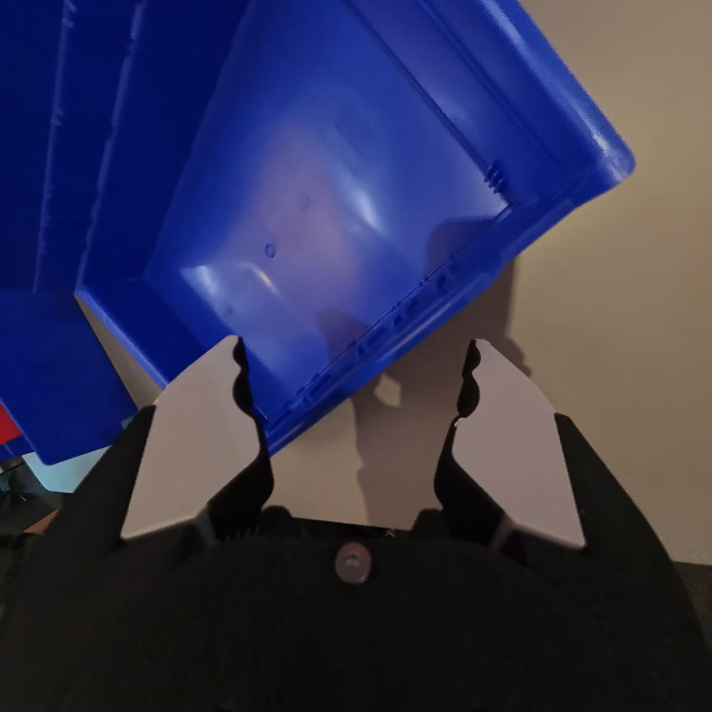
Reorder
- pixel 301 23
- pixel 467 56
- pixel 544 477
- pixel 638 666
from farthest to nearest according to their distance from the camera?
pixel 301 23 → pixel 467 56 → pixel 544 477 → pixel 638 666

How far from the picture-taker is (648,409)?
16.6 cm

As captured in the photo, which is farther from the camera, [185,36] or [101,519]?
[185,36]

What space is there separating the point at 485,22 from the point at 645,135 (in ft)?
0.368

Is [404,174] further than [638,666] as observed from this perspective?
Yes

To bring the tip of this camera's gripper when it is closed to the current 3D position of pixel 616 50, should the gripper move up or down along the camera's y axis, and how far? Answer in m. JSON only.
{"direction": "up", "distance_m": 0.117}

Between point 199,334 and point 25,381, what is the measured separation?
18.4cm

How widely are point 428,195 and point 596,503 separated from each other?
163 millimetres

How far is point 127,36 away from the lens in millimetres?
149

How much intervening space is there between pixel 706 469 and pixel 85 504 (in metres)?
0.271

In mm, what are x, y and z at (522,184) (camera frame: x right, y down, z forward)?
(71, -73, 127)

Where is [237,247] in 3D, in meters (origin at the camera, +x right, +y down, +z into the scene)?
(-0.093, -0.085, 0.235)

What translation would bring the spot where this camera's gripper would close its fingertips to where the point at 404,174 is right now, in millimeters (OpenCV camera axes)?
(27, -95, 27)

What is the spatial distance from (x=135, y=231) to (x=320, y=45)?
19.0 centimetres

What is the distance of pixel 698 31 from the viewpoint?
11.4 cm

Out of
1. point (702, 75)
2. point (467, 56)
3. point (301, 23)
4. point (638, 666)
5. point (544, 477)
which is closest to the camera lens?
point (638, 666)

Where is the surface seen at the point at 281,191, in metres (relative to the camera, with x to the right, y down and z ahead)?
(-0.051, -0.112, 0.204)

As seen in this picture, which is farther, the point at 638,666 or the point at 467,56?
the point at 467,56

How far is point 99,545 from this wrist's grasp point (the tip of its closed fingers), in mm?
110

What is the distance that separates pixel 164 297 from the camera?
28.9cm

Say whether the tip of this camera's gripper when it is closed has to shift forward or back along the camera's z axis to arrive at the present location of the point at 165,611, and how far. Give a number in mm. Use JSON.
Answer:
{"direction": "back", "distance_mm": 100}

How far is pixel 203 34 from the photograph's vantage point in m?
0.168

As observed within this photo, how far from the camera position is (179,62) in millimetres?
172

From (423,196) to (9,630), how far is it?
20.4 cm

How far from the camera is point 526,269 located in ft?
0.539

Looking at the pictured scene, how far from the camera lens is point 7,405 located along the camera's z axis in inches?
11.10

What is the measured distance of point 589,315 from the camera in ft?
0.527
